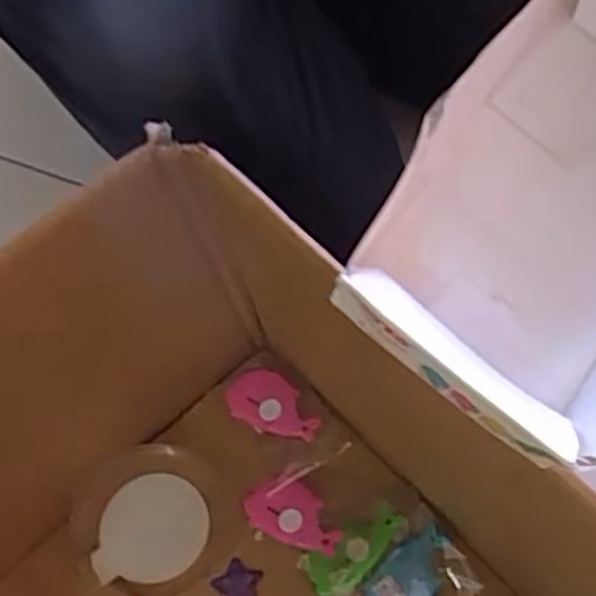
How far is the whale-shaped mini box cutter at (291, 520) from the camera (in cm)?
44.1
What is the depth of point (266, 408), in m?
0.462
